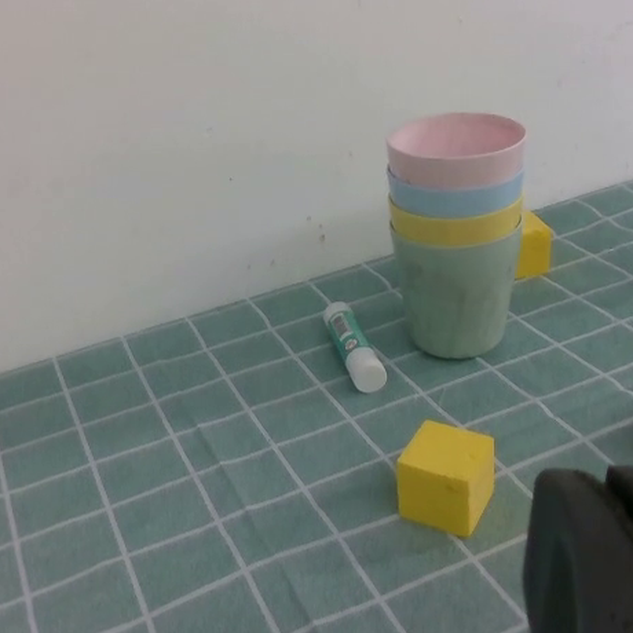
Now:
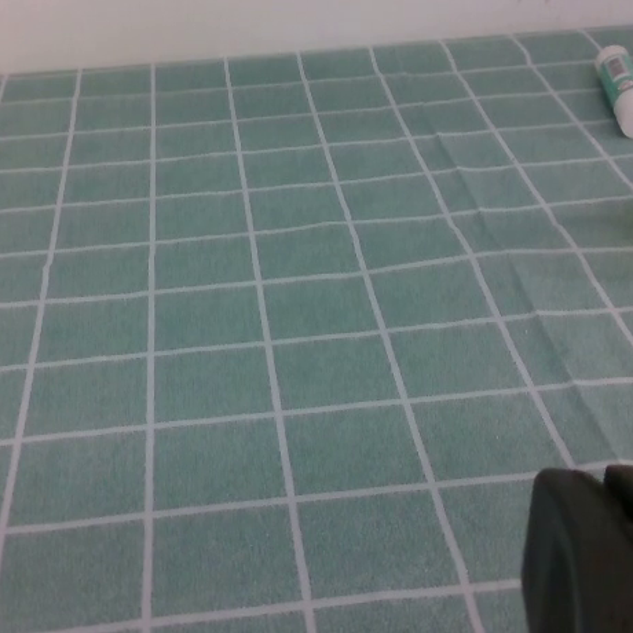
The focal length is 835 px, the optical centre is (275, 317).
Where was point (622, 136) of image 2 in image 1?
[359, 393]
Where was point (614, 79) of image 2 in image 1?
[341, 338]
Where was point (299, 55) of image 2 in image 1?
[56, 362]
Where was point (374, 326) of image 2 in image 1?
out of view
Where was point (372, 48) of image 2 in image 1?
[125, 339]
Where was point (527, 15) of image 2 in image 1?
[259, 279]
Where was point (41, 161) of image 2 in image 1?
out of view
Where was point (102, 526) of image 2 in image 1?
out of view
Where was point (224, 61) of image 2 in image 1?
out of view
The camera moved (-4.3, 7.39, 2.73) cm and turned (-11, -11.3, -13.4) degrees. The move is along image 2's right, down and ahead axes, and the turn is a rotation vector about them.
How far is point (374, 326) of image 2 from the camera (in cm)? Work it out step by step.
In image 1: out of view, so can't triangulate
Estimated depth ≈ 35.7 cm
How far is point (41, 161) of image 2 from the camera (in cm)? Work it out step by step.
In image 1: out of view, so can't triangulate
Estimated depth ≈ 48.3 cm
